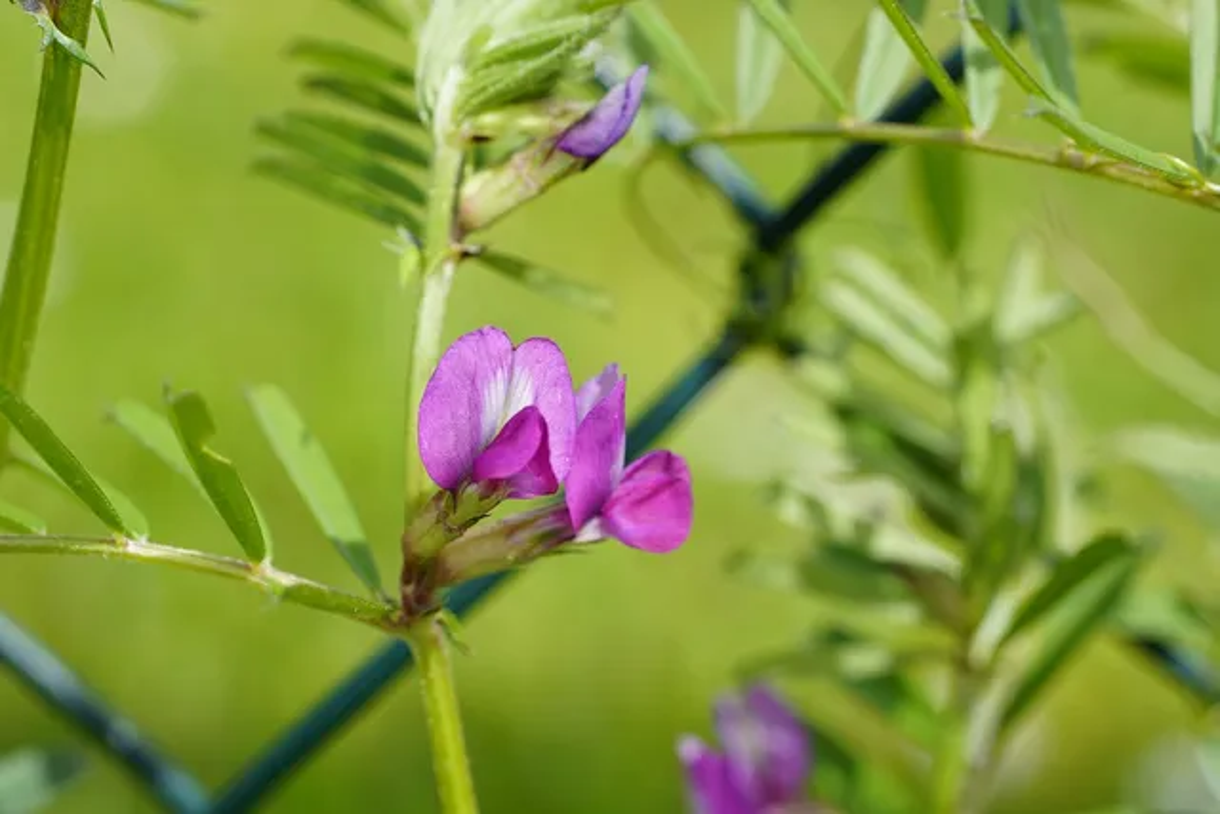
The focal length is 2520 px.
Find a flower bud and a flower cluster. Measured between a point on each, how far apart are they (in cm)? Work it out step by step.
Flower bud: at (551, 157), depth ≈ 20.2 cm
Flower cluster: at (532, 456), depth ≈ 18.8 cm
Offset across the image ≈ 2.4 cm
Depth offset = 20.2 - 18.8 = 1.4 cm
Straight-line distance = √(offset across the image² + depth offset²) = √(2.4² + 1.4²) = 2.8 cm
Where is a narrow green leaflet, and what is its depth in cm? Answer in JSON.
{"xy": [315, 481], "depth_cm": 22.2}
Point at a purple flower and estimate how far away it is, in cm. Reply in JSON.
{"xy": [618, 488], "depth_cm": 19.0}
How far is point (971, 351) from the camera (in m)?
0.293
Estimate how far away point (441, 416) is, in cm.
18.8
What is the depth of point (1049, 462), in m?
0.295
